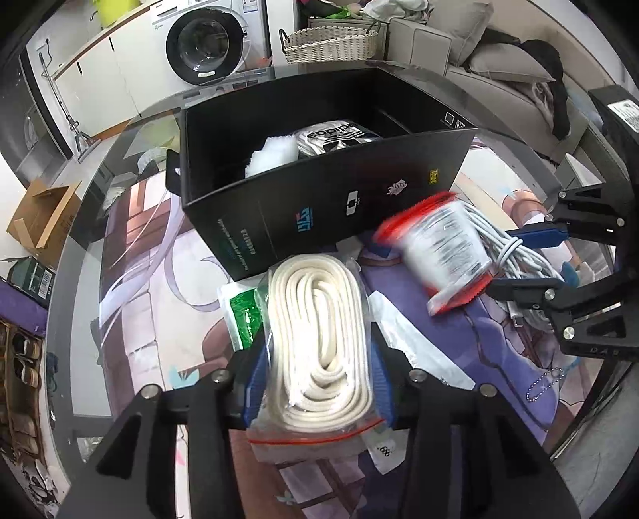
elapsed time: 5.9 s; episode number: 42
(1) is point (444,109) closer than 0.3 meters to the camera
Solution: Yes
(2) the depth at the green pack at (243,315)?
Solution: The distance from the camera to the green pack at (243,315) is 0.137 meters.
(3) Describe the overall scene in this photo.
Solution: A table with a colourful illustrated surface holds an open dark box, coiled white cord in a clear bag and several other small packages, with black gripper jaws reaching in from the edges. Behind it are a sofa with cushions, a wicker basket and a washing machine beside white cabinets.
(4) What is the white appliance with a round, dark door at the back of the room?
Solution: It is a front-loading washing machine.
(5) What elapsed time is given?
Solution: 5.9 s
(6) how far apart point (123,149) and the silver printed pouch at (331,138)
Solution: Going straight from point (123,149) to the silver printed pouch at (331,138) covers 0.401 meters.
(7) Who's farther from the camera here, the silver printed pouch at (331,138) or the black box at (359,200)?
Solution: In this photo, of the silver printed pouch at (331,138) and the black box at (359,200), the more distant one is the silver printed pouch.
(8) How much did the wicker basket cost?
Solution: Can't tell from the photo.
